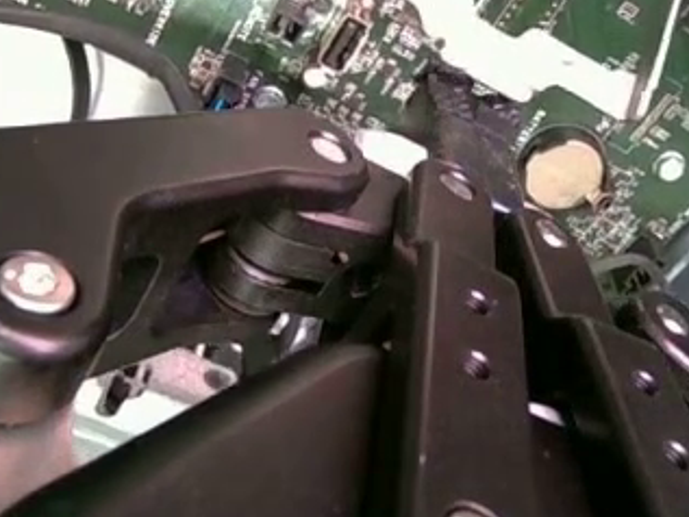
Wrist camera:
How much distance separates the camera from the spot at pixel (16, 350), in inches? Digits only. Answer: 2.7
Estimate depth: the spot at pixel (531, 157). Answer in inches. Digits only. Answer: 8.1
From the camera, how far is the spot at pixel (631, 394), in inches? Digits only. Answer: 3.6
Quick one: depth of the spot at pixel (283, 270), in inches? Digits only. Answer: 4.3
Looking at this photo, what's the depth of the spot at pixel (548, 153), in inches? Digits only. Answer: 8.1
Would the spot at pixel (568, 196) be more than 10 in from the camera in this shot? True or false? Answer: False.
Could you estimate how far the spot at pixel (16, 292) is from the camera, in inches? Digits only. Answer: 2.8
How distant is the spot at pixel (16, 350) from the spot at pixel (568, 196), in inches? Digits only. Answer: 6.6
